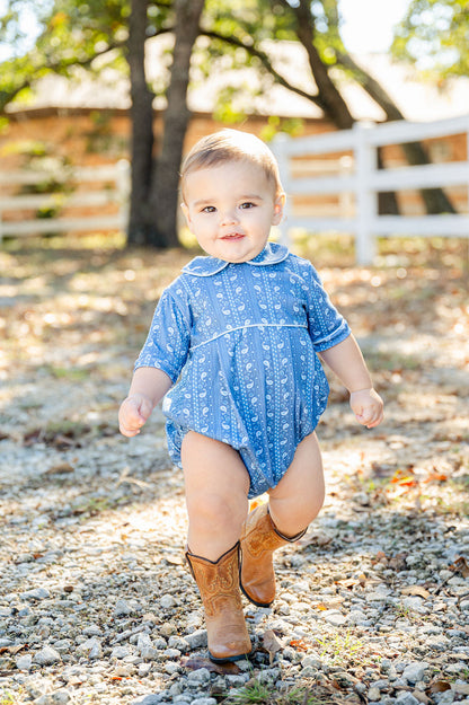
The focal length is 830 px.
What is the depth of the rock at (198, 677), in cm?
212.9
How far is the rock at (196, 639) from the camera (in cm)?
230.9
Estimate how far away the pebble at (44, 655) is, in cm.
220.5
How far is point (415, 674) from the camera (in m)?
2.086
